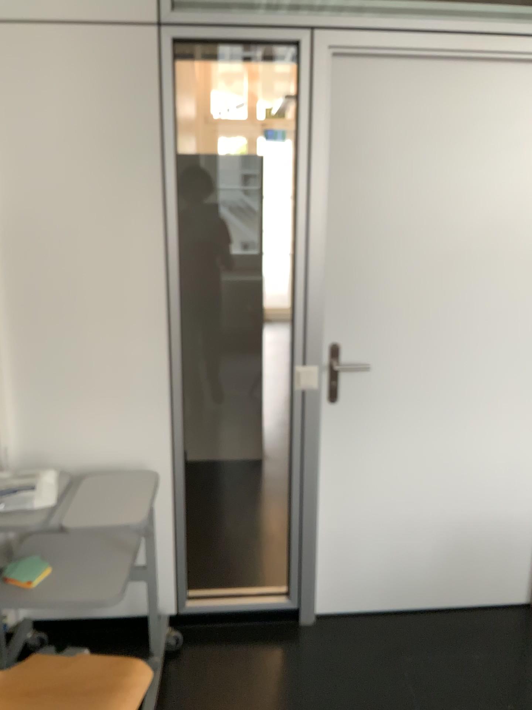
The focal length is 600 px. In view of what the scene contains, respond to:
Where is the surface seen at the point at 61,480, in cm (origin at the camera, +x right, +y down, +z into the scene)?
(-65, 42, 192)

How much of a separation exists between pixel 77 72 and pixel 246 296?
76.6 inches

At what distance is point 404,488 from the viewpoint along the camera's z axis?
2320 millimetres

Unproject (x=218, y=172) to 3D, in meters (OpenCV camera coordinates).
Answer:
(-0.27, -1.01, 3.47)

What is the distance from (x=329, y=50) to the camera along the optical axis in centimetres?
190

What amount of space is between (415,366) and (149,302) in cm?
98

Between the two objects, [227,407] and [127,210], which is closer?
[127,210]

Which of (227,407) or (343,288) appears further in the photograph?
(227,407)

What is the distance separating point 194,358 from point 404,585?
1.90 metres

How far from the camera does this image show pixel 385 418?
2.25m

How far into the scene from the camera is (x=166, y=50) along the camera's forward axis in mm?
1854

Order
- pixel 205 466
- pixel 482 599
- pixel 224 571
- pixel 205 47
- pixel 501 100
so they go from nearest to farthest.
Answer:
pixel 205 47 < pixel 501 100 < pixel 482 599 < pixel 224 571 < pixel 205 466

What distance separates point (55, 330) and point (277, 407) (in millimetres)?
2362

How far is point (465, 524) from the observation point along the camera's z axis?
238cm

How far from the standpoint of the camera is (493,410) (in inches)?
89.5

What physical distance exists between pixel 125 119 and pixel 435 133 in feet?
3.35

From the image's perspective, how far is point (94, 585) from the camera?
1758mm

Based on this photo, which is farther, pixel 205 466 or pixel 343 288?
pixel 205 466

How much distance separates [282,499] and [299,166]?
1.97 meters

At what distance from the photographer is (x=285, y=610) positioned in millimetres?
2377

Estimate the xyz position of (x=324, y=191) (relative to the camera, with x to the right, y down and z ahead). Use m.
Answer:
(0.20, -0.52, 2.00)

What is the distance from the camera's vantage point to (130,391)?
2.10 m

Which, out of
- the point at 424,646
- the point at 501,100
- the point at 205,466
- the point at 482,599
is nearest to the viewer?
the point at 501,100
